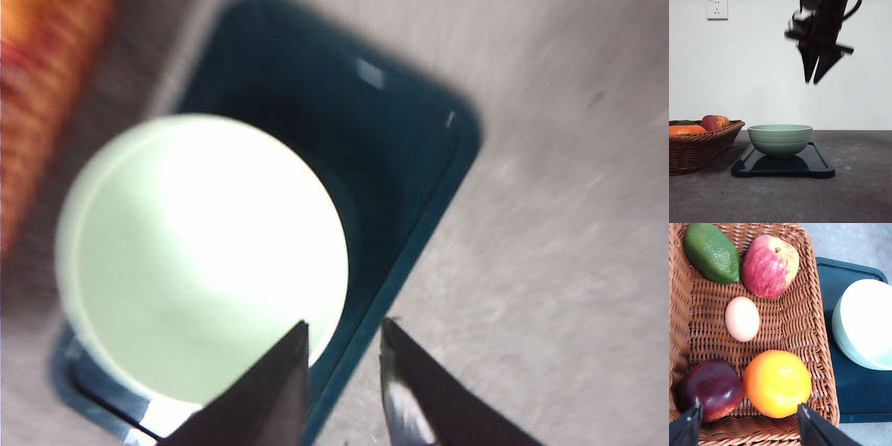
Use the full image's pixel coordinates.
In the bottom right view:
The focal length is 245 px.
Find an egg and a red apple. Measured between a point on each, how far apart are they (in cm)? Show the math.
Egg: pixel (742, 318), depth ≈ 29.2 cm
Red apple: pixel (771, 265), depth ≈ 29.3 cm
Gap across the image ≈ 7.2 cm
Depth gap = 29.3 - 29.2 = 0.1 cm
Total distance = √(gap across the image² + depth gap²) = √(7.2² + 0.1²) = 7.2 cm
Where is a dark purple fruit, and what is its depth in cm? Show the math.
Location: (713, 388)
Edge pixels: (678, 408), (737, 375)
Apparent span = √((737 - 678)² + (408 - 375)²) = 68 px
Physical span ≈ 7.0 cm
Depth = focal length × physical span / apparent span = 245 × 7.0 / 68 = 25.2 cm
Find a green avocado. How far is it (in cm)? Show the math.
Location: (711, 251)
Edge pixels: (696, 268), (728, 237)
Apparent span = √((728 - 696)² + (268 - 237)²) = 45 px
Physical span ≈ 5.5 cm
Depth = focal length × physical span / apparent span = 245 × 5.5 / 45 = 29.9 cm
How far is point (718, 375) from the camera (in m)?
0.241
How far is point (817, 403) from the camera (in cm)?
29.3
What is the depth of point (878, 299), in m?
0.395
